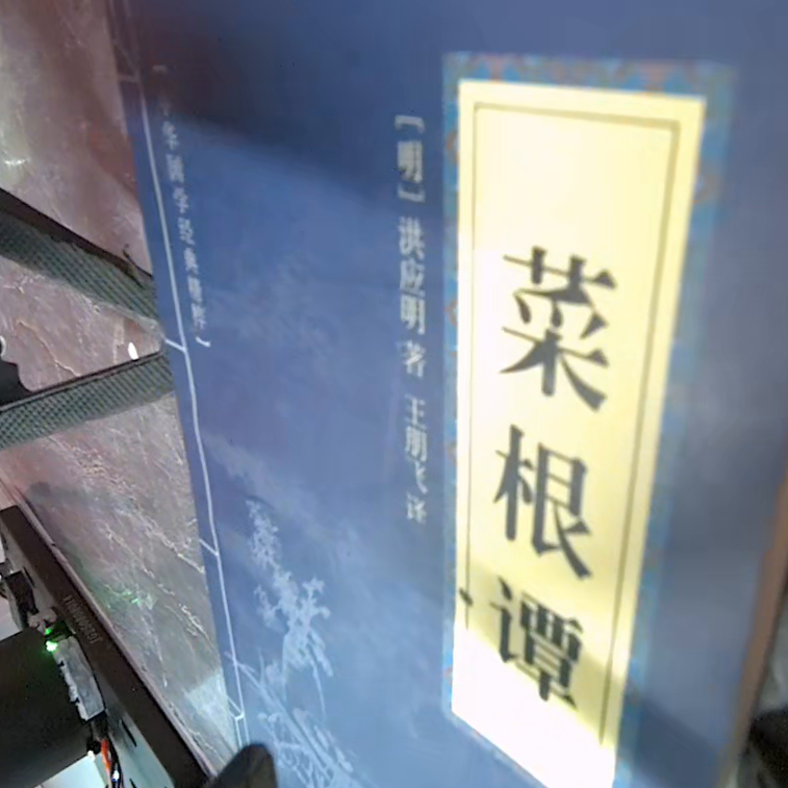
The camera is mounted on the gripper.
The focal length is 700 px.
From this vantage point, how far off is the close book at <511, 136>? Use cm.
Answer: Approx. 7.9 centimeters
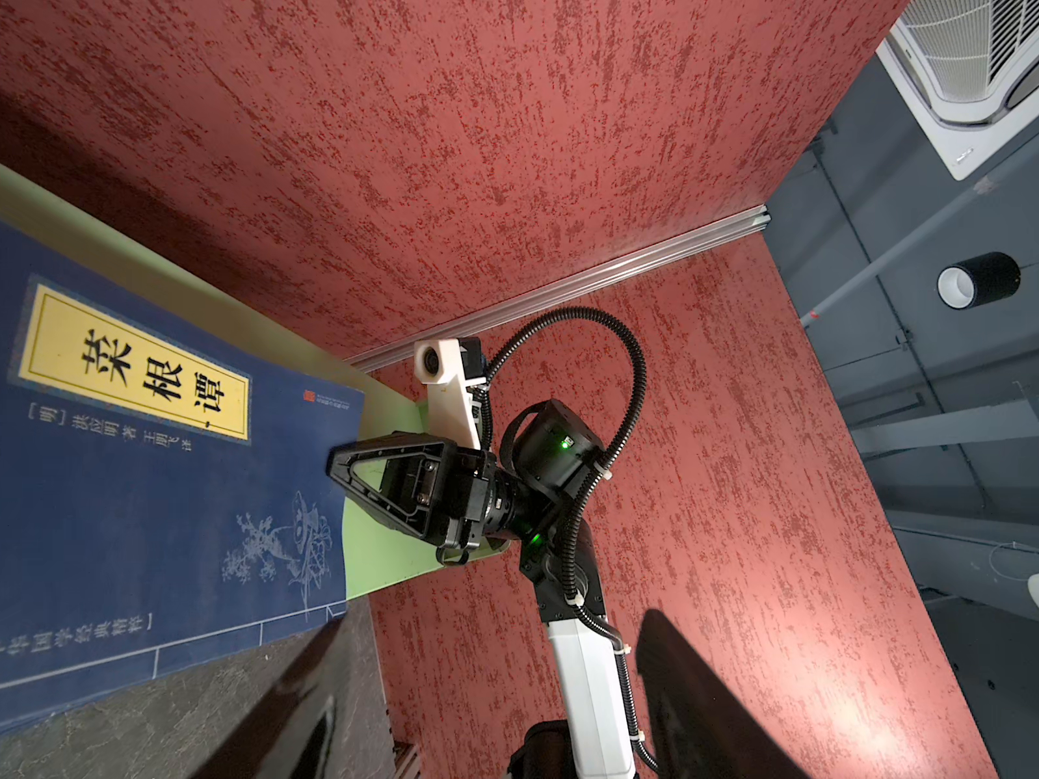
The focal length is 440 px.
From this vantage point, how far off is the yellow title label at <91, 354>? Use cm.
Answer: Approx. 15.9 centimeters
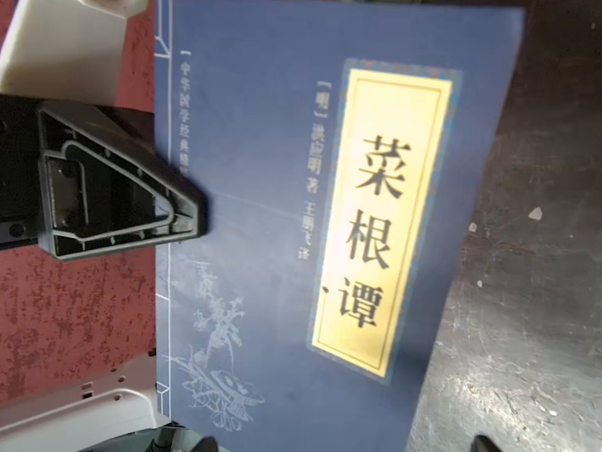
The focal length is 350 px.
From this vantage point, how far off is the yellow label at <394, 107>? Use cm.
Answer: Approx. 10.1 centimeters
